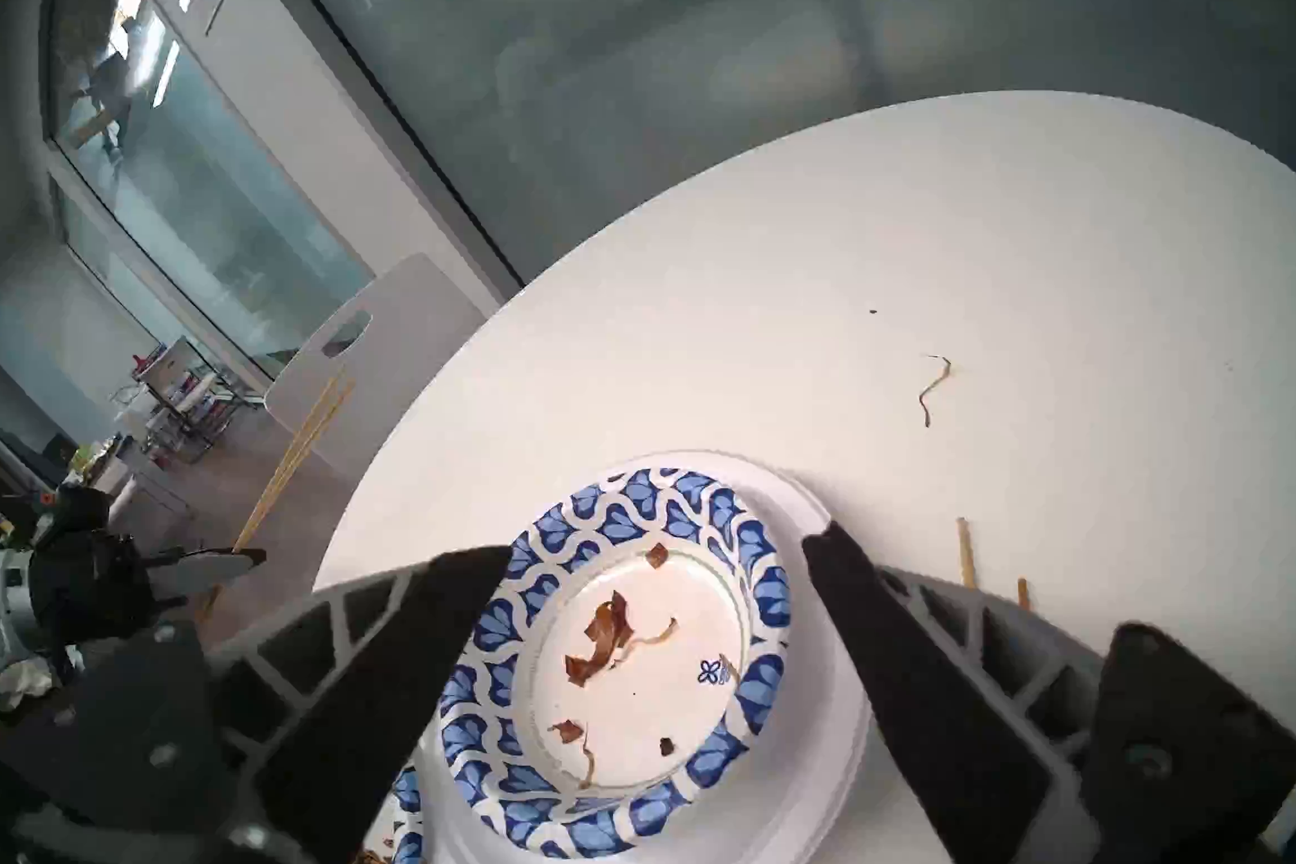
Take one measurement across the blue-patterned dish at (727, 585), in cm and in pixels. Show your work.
Real size ~ 17.3 cm
Edges: (535, 851), (712, 479)
Size in the image = sqrt((712 - 535)**2 + (851 - 479)**2) = 412 px
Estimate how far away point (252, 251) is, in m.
2.125
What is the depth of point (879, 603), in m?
0.087
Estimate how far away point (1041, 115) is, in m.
0.453
